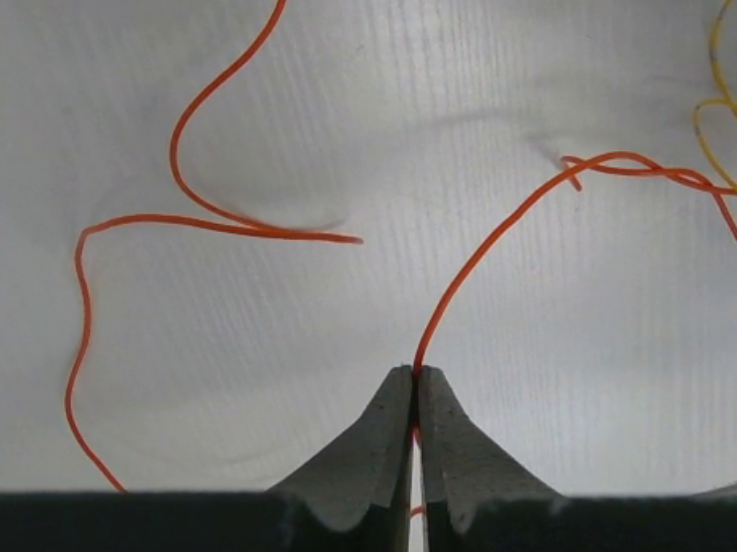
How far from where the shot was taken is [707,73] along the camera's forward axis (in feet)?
0.673

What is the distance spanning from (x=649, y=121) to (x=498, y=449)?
0.162 metres

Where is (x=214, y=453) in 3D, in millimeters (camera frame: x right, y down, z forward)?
(-62, 71, 251)

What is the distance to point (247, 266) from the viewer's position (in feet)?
0.718

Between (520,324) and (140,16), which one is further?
(520,324)

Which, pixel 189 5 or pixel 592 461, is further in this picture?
pixel 592 461

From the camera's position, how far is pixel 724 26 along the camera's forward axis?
0.200m

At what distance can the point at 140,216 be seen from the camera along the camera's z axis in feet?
0.684

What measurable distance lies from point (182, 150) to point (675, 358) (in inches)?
8.07

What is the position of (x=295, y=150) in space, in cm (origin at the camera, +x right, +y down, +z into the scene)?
(-2.4, -3.9, 20.4)

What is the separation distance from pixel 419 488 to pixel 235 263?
0.154 meters

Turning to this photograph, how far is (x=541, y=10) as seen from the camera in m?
0.194

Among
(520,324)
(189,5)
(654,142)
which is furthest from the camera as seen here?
(520,324)

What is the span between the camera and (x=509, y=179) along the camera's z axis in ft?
0.704

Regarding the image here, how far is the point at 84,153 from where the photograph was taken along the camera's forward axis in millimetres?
199

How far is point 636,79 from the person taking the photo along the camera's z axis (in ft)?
0.670

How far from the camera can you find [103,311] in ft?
0.724

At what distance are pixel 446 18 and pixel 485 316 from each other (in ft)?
0.343

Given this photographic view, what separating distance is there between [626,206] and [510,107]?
0.058 m

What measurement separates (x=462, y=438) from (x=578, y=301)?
15.7 centimetres

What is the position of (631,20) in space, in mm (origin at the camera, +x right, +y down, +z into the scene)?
(83, -81, 197)

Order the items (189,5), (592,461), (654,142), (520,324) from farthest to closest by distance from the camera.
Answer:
1. (592,461)
2. (520,324)
3. (654,142)
4. (189,5)
